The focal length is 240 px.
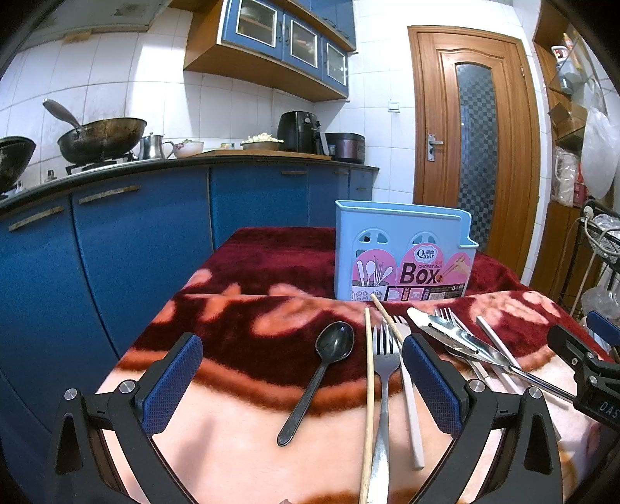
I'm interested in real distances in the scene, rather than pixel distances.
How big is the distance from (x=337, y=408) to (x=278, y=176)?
79.3cm

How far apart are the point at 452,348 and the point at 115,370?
0.960ft

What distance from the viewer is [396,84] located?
3.896 feet

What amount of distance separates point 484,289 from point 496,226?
124.8 centimetres

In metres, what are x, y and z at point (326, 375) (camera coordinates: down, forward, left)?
(0.083, 0.168, -0.016)

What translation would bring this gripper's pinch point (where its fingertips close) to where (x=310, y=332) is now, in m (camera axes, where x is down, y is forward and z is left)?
(0.026, 0.084, -0.006)

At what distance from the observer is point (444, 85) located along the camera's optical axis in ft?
3.291

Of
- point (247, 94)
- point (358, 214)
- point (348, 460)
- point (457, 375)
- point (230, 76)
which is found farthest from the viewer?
point (247, 94)

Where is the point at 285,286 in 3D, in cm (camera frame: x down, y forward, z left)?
(2.9, 32.5, 2.6)

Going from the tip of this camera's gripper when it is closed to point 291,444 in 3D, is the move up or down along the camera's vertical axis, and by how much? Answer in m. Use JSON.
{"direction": "down", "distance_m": 0.071}

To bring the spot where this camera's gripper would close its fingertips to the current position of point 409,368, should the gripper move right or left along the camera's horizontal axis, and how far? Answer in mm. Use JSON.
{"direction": "right", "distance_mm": 51}

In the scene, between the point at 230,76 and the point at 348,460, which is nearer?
the point at 348,460

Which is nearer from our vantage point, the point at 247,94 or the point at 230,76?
the point at 230,76

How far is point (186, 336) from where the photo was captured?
0.100m

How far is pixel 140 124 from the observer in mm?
498

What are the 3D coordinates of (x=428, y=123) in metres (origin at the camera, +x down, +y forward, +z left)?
(-0.907, 1.179, -0.787)

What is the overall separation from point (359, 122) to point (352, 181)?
571 millimetres

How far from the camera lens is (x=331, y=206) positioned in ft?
3.782

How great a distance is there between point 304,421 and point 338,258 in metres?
0.185

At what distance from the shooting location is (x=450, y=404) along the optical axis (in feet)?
0.197

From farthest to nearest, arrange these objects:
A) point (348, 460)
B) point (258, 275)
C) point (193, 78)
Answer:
point (193, 78) > point (258, 275) > point (348, 460)

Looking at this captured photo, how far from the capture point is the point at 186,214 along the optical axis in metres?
0.565

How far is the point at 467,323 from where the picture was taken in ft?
0.705

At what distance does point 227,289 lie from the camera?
0.312 metres

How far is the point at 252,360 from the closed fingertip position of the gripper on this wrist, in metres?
0.077

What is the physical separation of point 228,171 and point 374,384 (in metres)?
0.659
